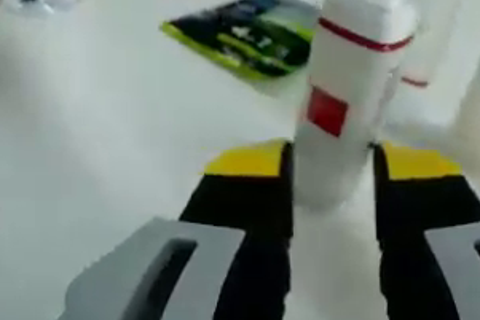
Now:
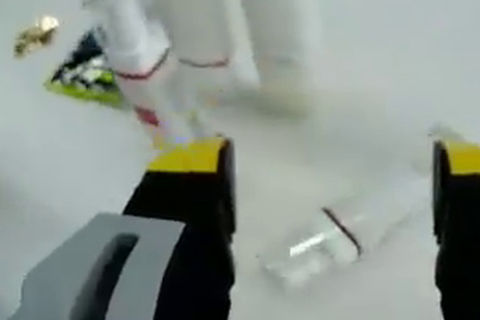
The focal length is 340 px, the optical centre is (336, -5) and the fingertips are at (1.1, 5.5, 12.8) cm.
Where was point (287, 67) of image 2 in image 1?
out of view
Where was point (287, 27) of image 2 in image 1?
out of view
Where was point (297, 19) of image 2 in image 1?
out of view
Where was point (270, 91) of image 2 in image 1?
[467, 130]
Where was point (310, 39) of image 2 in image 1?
out of view
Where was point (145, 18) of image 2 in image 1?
out of view
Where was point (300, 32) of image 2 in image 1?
out of view
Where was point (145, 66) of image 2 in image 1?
[394, 30]
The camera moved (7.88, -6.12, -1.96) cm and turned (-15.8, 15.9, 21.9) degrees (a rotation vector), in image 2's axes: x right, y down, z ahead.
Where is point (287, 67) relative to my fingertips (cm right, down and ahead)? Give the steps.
Match in image 1: out of view, so can't triangulate
Estimated depth ~ 19.7 cm
Right of the camera = (x - centre x) * depth / focal length = (287 - 336) * 19.7 / 340 = -2.8 cm
Down from the camera = (y - centre y) * depth / focal length = (67 - (-5)) * 19.7 / 340 = 4.2 cm
From the fingertips = (right, down, depth) - fingertips = (-2.8, 4.2, 19.7) - (1.1, 5.5, 12.8) = (-3.9, -1.3, 6.9) cm
Between the fingers? no
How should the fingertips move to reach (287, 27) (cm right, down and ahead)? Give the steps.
Match in image 1: out of view, so can't triangulate
Estimated depth ~ 18.3 cm
Right of the camera = (x - centre x) * depth / focal length = (287 - 336) * 18.3 / 340 = -2.6 cm
Down from the camera = (y - centre y) * depth / focal length = (27 - (-5)) * 18.3 / 340 = 1.7 cm
From the fingertips = (right, down, depth) - fingertips = (-2.6, 1.7, 18.3) - (1.1, 5.5, 12.8) = (-3.7, -3.8, 5.5) cm
Between the fingers? no
